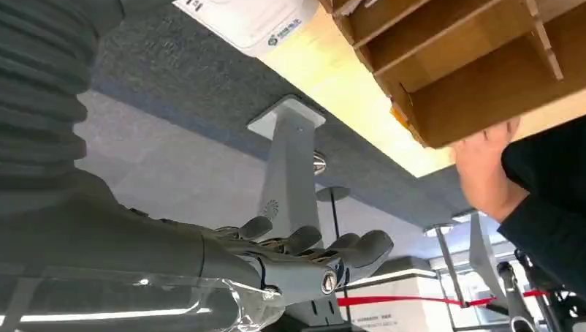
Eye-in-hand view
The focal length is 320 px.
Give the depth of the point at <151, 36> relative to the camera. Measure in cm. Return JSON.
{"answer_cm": 117.1}

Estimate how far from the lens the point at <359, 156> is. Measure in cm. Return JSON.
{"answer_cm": 217.6}

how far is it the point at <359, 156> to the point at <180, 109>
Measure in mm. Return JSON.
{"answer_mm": 1207}

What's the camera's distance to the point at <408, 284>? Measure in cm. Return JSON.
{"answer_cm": 495.8}

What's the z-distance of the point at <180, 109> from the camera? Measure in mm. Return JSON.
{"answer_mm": 1558}

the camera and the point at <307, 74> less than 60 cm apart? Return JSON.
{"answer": true}

